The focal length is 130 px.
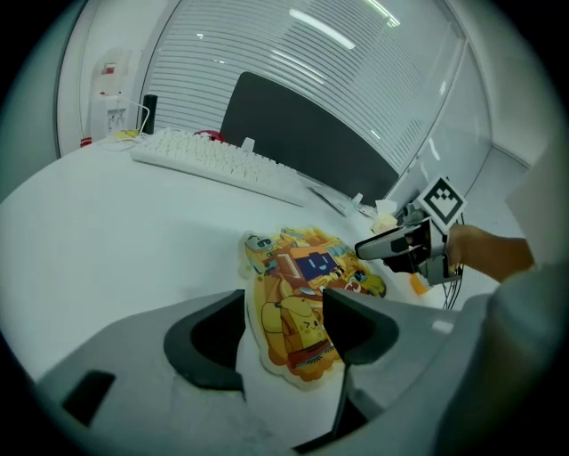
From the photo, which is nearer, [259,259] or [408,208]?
[259,259]

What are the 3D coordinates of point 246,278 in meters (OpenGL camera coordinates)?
(-0.035, -0.051, -0.120)

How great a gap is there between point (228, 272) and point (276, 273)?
0.165 feet

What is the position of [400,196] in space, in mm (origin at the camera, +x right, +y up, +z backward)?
(730, 178, -676)

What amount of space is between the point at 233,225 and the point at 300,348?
0.489 feet

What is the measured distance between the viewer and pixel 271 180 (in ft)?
0.865

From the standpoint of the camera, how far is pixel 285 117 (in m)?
0.365

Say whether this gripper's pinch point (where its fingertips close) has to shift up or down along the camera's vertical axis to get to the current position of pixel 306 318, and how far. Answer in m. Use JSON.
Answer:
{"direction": "down", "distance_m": 0.036}

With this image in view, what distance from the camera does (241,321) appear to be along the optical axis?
0.248 feet

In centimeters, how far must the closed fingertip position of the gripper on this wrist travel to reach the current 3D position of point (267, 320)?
3.6

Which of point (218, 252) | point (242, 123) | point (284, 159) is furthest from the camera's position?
point (284, 159)

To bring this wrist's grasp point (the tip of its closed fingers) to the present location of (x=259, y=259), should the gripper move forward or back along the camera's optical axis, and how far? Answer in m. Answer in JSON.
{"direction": "forward", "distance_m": 0.033}

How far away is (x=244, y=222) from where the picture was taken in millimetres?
177

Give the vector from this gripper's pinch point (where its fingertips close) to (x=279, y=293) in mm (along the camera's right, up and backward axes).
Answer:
(-12, -13, -12)

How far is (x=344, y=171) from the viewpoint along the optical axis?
511 millimetres

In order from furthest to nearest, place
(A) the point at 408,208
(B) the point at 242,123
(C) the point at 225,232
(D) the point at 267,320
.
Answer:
1. (B) the point at 242,123
2. (A) the point at 408,208
3. (C) the point at 225,232
4. (D) the point at 267,320

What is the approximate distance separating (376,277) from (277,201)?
0.790 feet

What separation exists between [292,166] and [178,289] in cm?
49.7

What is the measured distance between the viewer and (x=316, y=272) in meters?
0.163

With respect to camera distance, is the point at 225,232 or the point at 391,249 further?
the point at 391,249

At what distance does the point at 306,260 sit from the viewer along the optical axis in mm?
173

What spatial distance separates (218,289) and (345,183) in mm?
602

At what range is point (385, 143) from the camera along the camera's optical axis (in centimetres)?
48.1

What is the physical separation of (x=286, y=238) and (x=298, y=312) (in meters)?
0.100

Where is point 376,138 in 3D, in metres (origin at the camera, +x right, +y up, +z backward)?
(0.412, 0.384, -0.466)

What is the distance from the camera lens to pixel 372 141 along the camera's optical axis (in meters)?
0.474

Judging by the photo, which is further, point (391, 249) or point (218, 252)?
point (391, 249)
